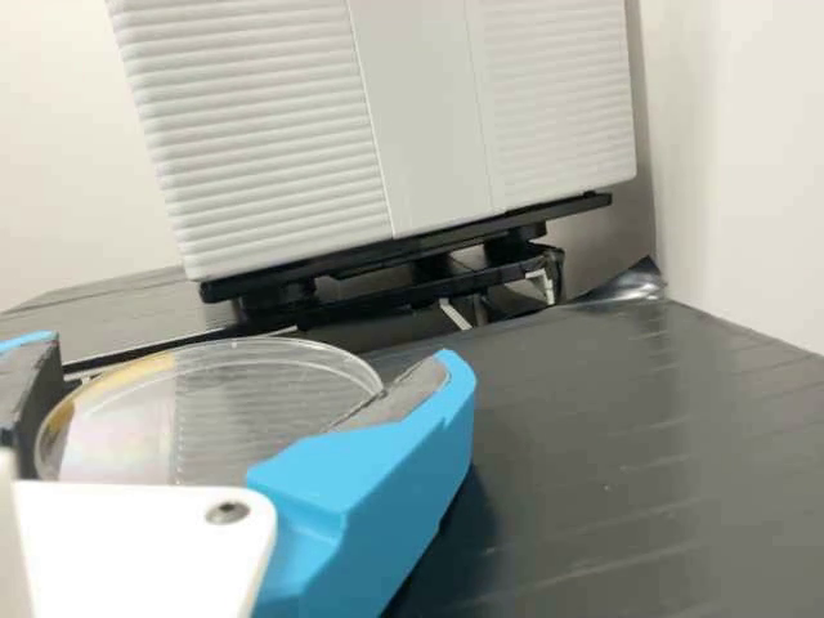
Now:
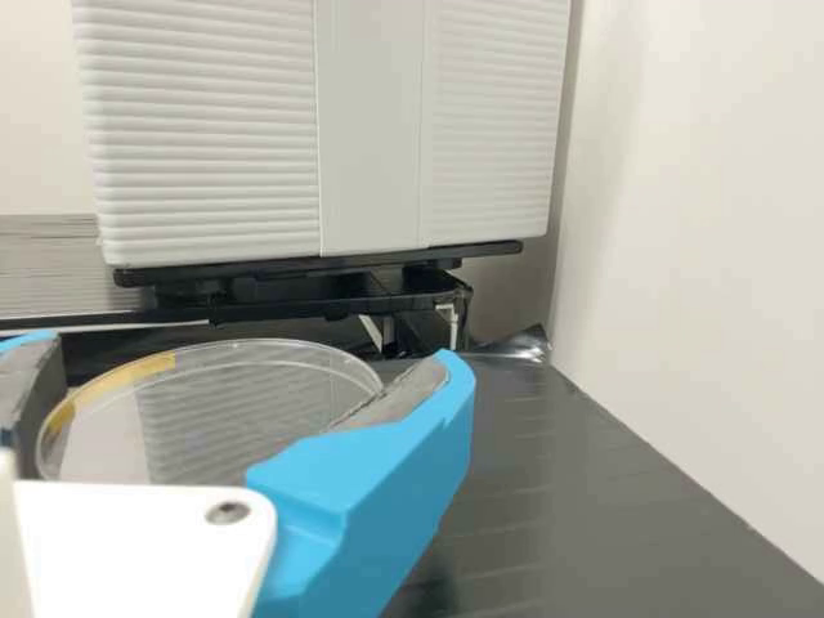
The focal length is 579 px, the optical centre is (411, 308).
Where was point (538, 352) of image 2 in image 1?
[652, 288]
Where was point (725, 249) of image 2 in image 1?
out of view
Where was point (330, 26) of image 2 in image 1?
out of view
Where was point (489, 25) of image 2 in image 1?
out of view
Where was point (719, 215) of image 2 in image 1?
out of view
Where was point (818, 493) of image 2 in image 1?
out of view
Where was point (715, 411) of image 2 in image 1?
out of view
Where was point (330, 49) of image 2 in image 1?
out of view
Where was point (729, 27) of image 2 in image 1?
out of view
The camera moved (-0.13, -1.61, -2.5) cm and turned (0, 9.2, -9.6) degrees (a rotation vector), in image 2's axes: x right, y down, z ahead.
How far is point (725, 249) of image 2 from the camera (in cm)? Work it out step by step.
Match in image 1: out of view, so can't triangulate
Depth ≈ 37.3 cm
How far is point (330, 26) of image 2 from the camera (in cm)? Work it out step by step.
Match in image 1: out of view, so can't triangulate
Depth ≈ 36.1 cm
